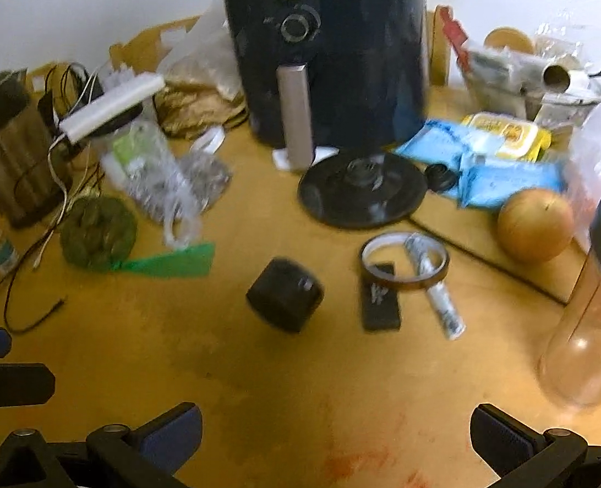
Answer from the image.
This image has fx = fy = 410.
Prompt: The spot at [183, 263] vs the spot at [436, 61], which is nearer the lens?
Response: The spot at [183, 263]

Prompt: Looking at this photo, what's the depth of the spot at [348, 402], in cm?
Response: ~31.0 cm

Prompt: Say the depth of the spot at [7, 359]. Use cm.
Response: ~41.3 cm

